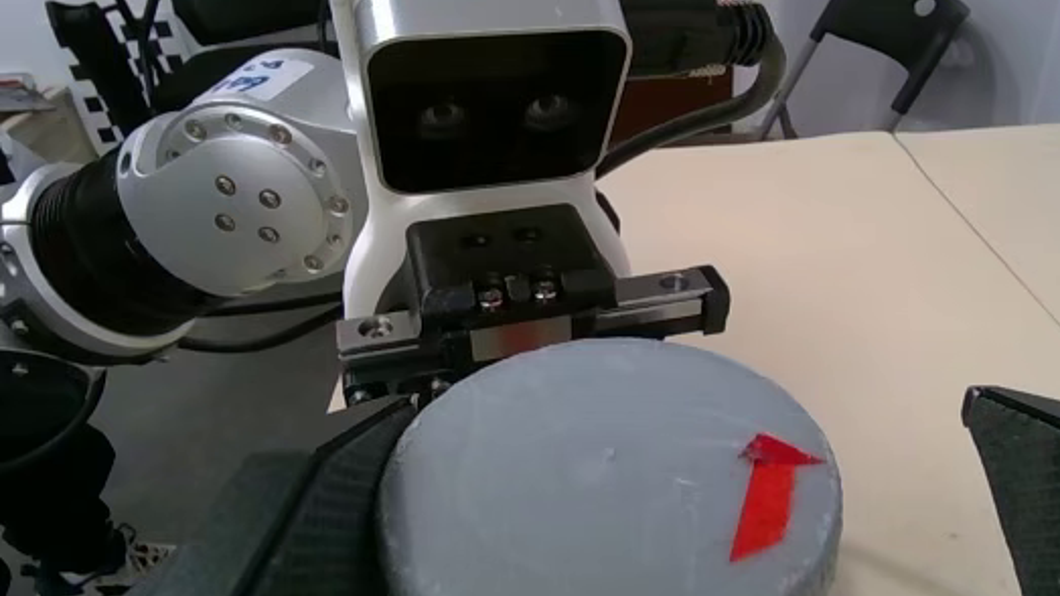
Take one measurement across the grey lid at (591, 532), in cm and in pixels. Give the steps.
Actual size ≈ 4.4 cm
Opposite edges: (386, 565), (839, 493)
Size in pixels = √((839 - 386)² + (565 - 493)²) = 459 px
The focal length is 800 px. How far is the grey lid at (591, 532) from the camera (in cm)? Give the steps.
Distance from the camera = focal length · actual size / size in pixels = 800 · 4.4 / 459 = 7.7 cm
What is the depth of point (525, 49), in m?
0.119
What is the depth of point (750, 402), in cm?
8.6
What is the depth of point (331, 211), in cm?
22.3
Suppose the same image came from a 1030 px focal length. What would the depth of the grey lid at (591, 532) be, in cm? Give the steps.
Distance from the camera = focal length · actual size / size in pixels = 1030 · 4.4 / 459 = 9.9 cm
